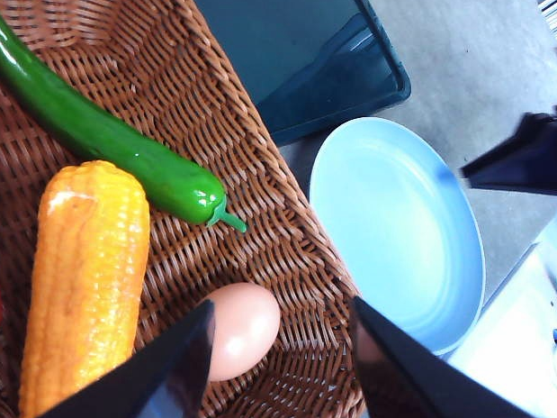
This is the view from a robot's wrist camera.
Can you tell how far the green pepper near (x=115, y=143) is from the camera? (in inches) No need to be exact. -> 9 inches or so.
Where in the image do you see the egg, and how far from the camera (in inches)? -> (x=242, y=329), 8 inches
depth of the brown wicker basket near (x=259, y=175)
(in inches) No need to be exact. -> Maybe 9 inches.
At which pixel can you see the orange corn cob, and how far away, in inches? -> (x=88, y=266), 7 inches
